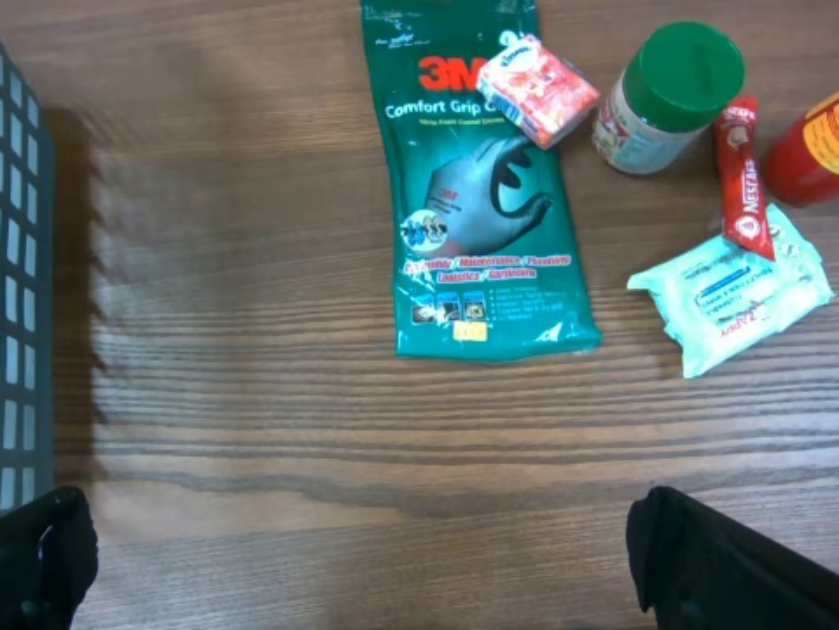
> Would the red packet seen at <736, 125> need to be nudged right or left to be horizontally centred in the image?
Left
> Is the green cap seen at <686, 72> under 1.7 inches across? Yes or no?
No
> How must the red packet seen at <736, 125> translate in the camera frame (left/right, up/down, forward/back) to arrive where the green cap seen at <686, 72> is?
2.9 inches to the left, then 0.4 inches up, then 2.6 inches back
